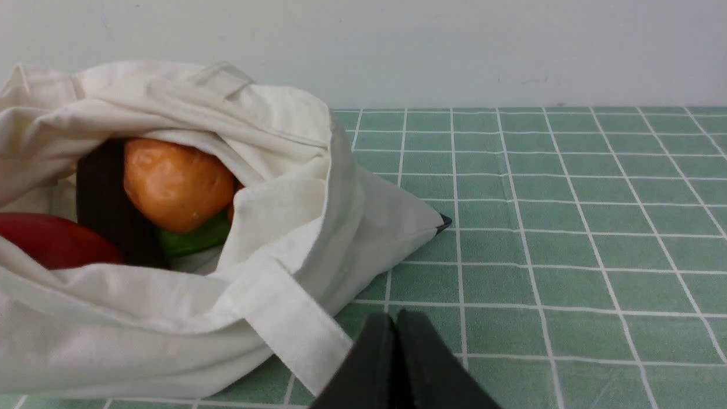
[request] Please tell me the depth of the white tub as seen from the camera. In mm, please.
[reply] This image doesn't seem to have a white tub in it.
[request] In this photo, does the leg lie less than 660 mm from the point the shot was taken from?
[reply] I don't see the leg anywhere in the frame.
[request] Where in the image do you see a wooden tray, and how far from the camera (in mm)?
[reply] The camera can't see the wooden tray from here.
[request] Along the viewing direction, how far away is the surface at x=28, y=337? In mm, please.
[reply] 205 mm
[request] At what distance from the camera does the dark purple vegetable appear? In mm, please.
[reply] 282 mm
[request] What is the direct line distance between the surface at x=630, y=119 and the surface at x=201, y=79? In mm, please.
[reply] 445 mm
